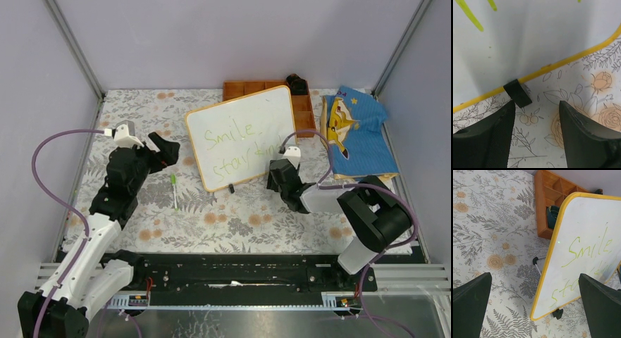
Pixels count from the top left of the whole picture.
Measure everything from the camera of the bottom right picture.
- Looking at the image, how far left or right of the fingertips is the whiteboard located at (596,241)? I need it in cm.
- About 12.2 cm to the right.
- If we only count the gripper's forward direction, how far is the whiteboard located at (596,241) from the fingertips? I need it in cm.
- Approximately 14.5 cm.
